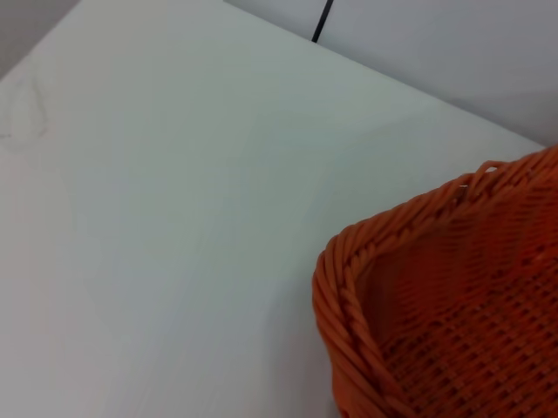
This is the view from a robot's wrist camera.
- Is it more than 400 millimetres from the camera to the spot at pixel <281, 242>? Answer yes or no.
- No
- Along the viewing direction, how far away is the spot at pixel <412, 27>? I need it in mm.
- 365 millimetres from the camera.
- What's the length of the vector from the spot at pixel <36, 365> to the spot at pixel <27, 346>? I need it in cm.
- I'd say 1.0 centimetres.
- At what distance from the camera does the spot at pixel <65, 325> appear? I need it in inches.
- Approximately 9.5 inches.
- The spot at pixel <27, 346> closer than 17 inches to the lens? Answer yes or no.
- Yes
